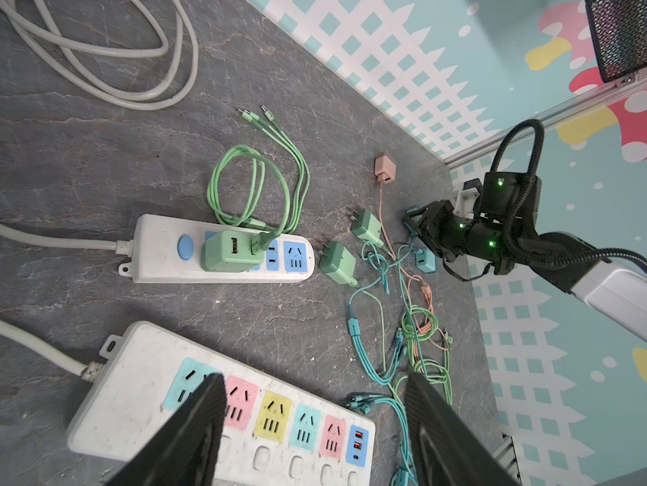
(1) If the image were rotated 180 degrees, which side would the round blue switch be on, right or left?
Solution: right
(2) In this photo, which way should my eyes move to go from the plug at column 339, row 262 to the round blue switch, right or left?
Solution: left
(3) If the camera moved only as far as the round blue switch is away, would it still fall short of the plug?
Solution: yes
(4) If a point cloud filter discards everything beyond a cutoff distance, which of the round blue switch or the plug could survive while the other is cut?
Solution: the round blue switch
